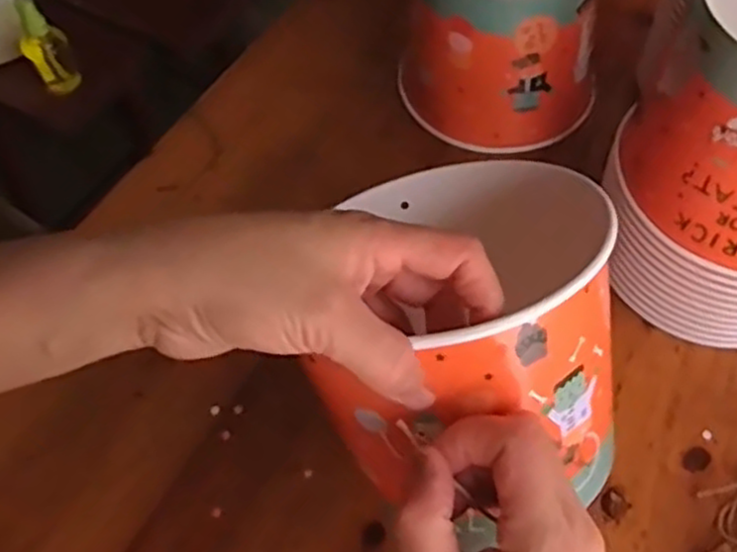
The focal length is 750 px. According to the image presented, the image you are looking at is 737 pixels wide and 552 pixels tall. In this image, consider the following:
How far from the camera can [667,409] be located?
0.453m

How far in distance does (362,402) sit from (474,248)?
0.088m

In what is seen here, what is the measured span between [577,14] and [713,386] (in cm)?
26.3

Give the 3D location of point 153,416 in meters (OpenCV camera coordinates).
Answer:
(-0.127, 0.083, 0.485)

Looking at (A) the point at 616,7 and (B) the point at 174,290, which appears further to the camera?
(A) the point at 616,7

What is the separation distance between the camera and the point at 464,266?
0.942ft

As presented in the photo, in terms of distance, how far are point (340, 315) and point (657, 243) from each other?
0.823 feet

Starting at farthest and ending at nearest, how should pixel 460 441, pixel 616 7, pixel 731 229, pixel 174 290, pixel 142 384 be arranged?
1. pixel 616 7
2. pixel 142 384
3. pixel 731 229
4. pixel 460 441
5. pixel 174 290

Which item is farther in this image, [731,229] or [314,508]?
[314,508]

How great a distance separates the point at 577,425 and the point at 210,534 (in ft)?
0.723

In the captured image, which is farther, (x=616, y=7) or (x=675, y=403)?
(x=616, y=7)

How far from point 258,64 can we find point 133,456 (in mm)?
316

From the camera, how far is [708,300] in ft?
1.457

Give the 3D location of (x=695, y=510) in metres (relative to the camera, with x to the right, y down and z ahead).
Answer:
(0.187, 0.134, 0.422)

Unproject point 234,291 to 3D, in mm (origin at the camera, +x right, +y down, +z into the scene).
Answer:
(-43, 4, 258)

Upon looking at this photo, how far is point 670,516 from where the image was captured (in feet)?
1.388

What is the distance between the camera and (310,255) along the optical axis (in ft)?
0.880

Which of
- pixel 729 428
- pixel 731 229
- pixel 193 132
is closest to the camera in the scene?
pixel 731 229

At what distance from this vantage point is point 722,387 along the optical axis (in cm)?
45.7

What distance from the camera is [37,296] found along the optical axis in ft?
0.876

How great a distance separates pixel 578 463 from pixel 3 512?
1.051 ft

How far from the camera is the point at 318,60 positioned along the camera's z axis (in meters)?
0.608

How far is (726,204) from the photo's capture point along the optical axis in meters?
0.377
